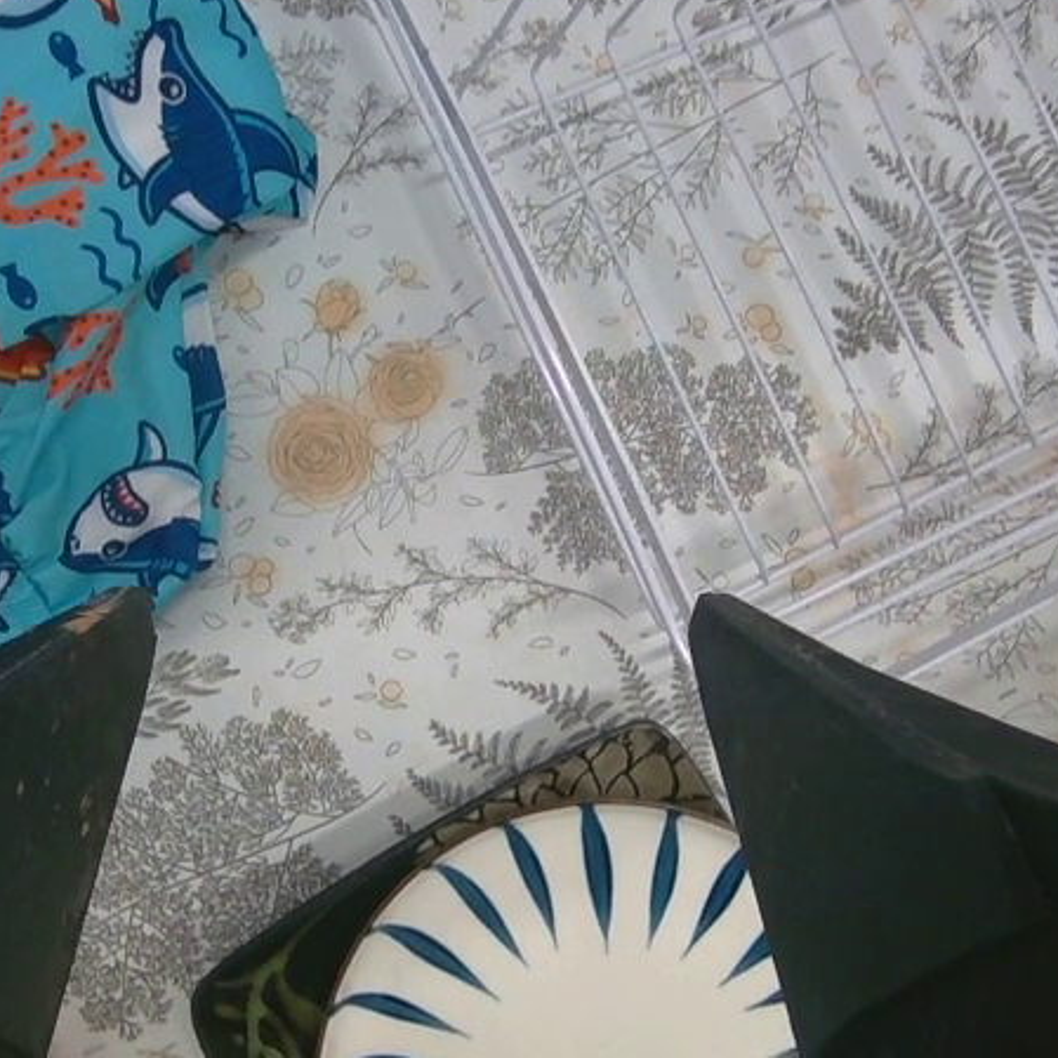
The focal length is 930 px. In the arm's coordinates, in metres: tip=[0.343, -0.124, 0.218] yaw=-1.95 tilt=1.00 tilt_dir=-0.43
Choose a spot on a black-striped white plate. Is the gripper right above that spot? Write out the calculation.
Black-striped white plate: pixel (590, 950)
Where the gripper would land: (384, 610)
Error right in the picture ≈ 0.071 m
Error up in the picture ≈ -0.117 m
Picture right, in the arm's axes = (cos(yaw), sin(yaw)) = (cos(-1.95), sin(-1.95)) = (-0.370, -0.929)
Picture up, in the arm's axes = (-sin(yaw), cos(yaw)) = (0.929, -0.370)
Move = error right × picture right + error up × picture up = 0.071 × (-0.370, -0.929) + (-0.117) × (0.929, -0.370) = (-0.135, -0.023) m
New position = tip + move = (0.343, -0.124) + (-0.135, -0.023) = (0.208, -0.147) m
Length of the move = √((-0.135)² + (-0.023)²) = 0.137 m
Lined up (within 0.02 m)? 0.137 ≥ 0.02, so no
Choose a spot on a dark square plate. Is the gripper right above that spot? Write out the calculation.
Dark square plate: pixel (496, 818)
Where the gripper would land: (384, 610)
Error right in the picture ≈ 0.038 m
Error up in the picture ≈ -0.071 m
Picture right, in the arm's axes = (cos(yaw), sin(yaw)) = (cos(-1.95), sin(-1.95)) = (-0.370, -0.929)
Picture up, in the arm's axes = (-sin(yaw), cos(yaw)) = (0.929, -0.370)
Move = error right × picture right + error up × picture up = 0.038 × (-0.370, -0.929) + (-0.071) × (0.929, -0.370) = (-0.080, -0.009) m
New position = tip + move = (0.343, -0.124) + (-0.080, -0.009) = (0.263, -0.133) m
Length of the move = √((-0.080)² + (-0.009)²) = 0.081 m
Lined up (within 0.02 m)? 0.081 ≥ 0.02, so no
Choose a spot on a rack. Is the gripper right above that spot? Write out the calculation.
Rack: pixel (825, 279)
Where the gripper would land: (384, 610)
Error right in the picture ≈ 0.172 m
Error up in the picture ≈ 0.131 m
Picture right, in the arm's axes = (cos(yaw), sin(yaw)) = (cos(-1.95), sin(-1.95)) = (-0.370, -0.929)
Picture up, in the arm's axes = (-sin(yaw), cos(yaw)) = (0.929, -0.370)
Move = error right × picture right + error up × picture up = 0.172 × (-0.370, -0.929) + 0.131 × (0.929, -0.370) = (0.058, -0.208) m
New position = tip + move = (0.343, -0.124) + (0.058, -0.208) = (0.401, -0.332) m
Length of the move = √(0.058² + (-0.208)²) = 0.216 m
Lined up (within 0.02 m)? 0.216 ≥ 0.02, so no
